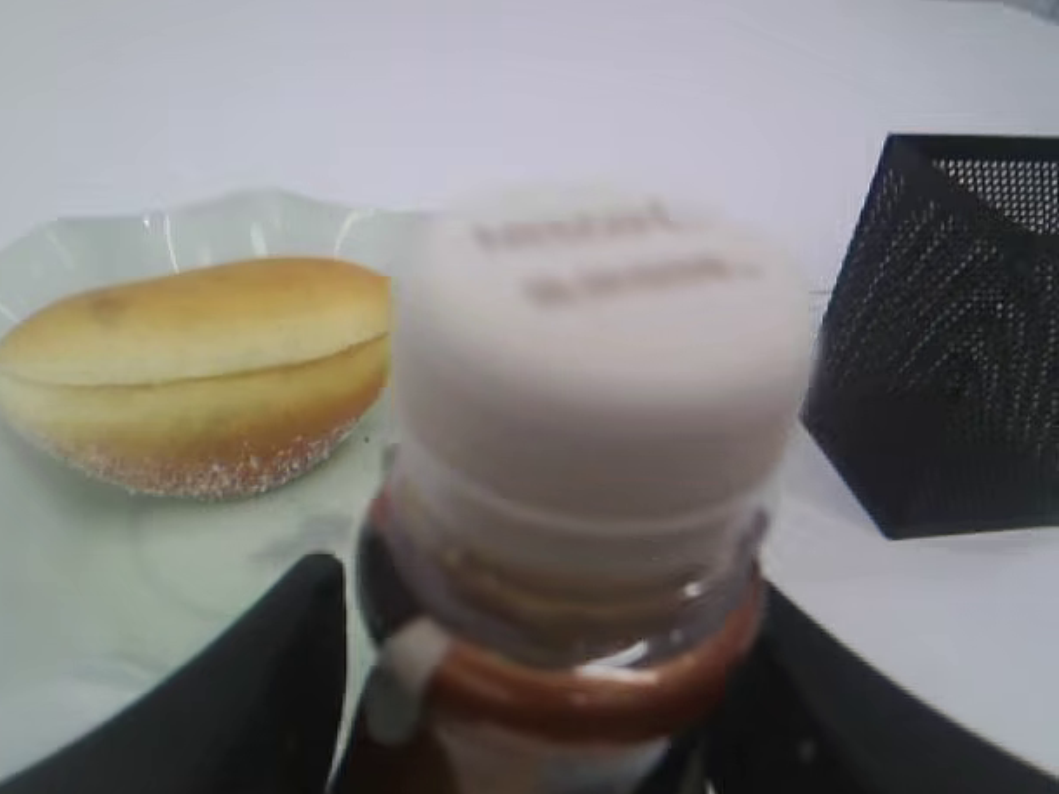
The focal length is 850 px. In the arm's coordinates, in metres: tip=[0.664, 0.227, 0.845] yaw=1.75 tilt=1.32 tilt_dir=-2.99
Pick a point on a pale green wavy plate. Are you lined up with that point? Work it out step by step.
Pale green wavy plate: at (51, 591)
Spot straight below the gripper: below the picture
Offset right in the picture ≈ -0.111 m
Offset up in the picture ≈ 0.071 m
Picture right, in the arm's axes = (cos(yaw), sin(yaw)) = (cos(1.75), sin(1.75)) = (-0.178, 0.984)
Picture up, in the arm's axes = (-sin(yaw), cos(yaw)) = (-0.984, -0.178)
Move = offset right * picture right + offset up * picture up = -0.111 * (-0.178, 0.984) + 0.071 * (-0.984, -0.178) = (-0.050, -0.122) m
Target = tip + move = (0.664, 0.227) + (-0.050, -0.122) = (0.614, 0.105) m
Distance to move = sqrt((-0.050)^2 + (-0.122)^2) = 0.132 m
Lined up (within 0.02 m)? 0.132 >= 0.02, so no
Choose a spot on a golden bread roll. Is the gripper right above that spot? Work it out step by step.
Golden bread roll: at (192, 370)
Spot straight below the gripper: below the picture
Offset right in the picture ≈ -0.083 m
Offset up in the picture ≈ 0.112 m
Picture right, in the arm's axes = (cos(yaw), sin(yaw)) = (cos(1.75), sin(1.75)) = (-0.178, 0.984)
Picture up, in the arm's axes = (-sin(yaw), cos(yaw)) = (-0.984, -0.178)
Move = offset right * picture right + offset up * picture up = -0.083 * (-0.178, 0.984) + 0.112 * (-0.984, -0.178) = (-0.095, -0.102) m
Target = tip + move = (0.664, 0.227) + (-0.095, -0.102) = (0.569, 0.125) m
Distance to move = sqrt((-0.095)^2 + (-0.102)^2) = 0.139 m
Lined up (within 0.02 m)? 0.139 >= 0.02, so no
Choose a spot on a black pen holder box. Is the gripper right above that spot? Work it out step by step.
Black pen holder box: at (946, 337)
Spot straight below the gripper: below the picture
Offset right in the picture ≈ 0.127 m
Offset up in the picture ≈ 0.133 m
Picture right, in the arm's axes = (cos(yaw), sin(yaw)) = (cos(1.75), sin(1.75)) = (-0.178, 0.984)
Picture up, in the arm's axes = (-sin(yaw), cos(yaw)) = (-0.984, -0.178)
Move = offset right * picture right + offset up * picture up = 0.127 * (-0.178, 0.984) + 0.133 * (-0.984, -0.178) = (-0.153, 0.101) m
Target = tip + move = (0.664, 0.227) + (-0.153, 0.101) = (0.511, 0.328) m
Distance to move = sqrt((-0.153)^2 + 0.101^2) = 0.183 m
Lined up (within 0.02 m)? 0.183 >= 0.02, so no
